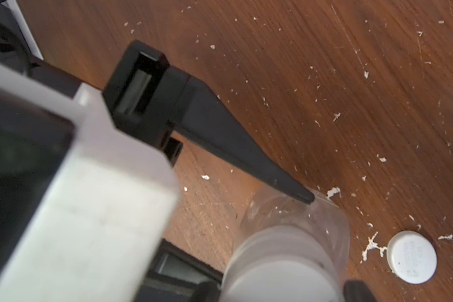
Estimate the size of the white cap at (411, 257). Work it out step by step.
Actual size ~ 4.1 cm
Edge pixels: (395, 274), (428, 241)
Size in the image = sqrt((428 - 395)**2 + (274 - 241)**2) = 47 px
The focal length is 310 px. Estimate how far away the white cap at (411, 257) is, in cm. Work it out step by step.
Distance = focal length * actual size / size in the image = 310 * 4.1 / 47 = 27.0 cm
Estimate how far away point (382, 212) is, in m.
0.295
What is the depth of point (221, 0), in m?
0.345
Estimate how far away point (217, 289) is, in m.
0.093
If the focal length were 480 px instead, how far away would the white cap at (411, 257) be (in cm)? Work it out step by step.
Distance = focal length * actual size / size in the image = 480 * 4.1 / 47 = 41.9 cm
